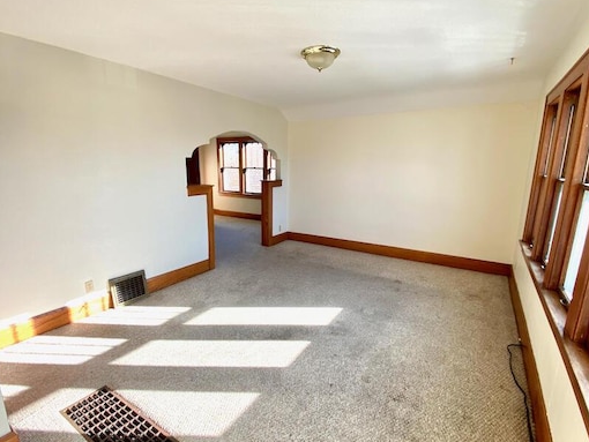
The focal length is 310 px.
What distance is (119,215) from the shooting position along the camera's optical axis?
9.69 feet

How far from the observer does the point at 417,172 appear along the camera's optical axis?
4.39 m

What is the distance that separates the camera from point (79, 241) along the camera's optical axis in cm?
267

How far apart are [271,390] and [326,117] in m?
4.10

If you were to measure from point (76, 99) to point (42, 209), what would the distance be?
942 mm

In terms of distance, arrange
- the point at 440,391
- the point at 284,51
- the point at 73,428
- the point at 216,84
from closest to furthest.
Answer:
1. the point at 73,428
2. the point at 440,391
3. the point at 284,51
4. the point at 216,84

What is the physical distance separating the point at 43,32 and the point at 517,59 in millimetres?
3639

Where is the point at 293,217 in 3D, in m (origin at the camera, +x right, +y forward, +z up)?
(-0.02, 5.61, 0.06)

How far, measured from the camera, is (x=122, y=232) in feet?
9.85

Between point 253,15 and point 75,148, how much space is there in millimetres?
1855

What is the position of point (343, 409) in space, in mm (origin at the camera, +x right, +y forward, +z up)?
(279, 1784, -1080)

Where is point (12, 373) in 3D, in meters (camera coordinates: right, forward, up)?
(-1.88, 2.01, -1.02)

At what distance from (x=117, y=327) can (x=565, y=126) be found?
3.94 metres

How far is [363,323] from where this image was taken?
109 inches

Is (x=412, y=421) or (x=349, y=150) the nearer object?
(x=412, y=421)

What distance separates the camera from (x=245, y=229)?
6571 mm

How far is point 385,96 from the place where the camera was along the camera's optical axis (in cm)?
400

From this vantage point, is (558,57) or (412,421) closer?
(412,421)

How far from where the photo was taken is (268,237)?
17.2ft

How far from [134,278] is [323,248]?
9.67ft

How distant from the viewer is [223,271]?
4.00 meters

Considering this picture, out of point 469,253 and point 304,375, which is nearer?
point 304,375

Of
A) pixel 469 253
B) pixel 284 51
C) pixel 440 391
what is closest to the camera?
pixel 440 391
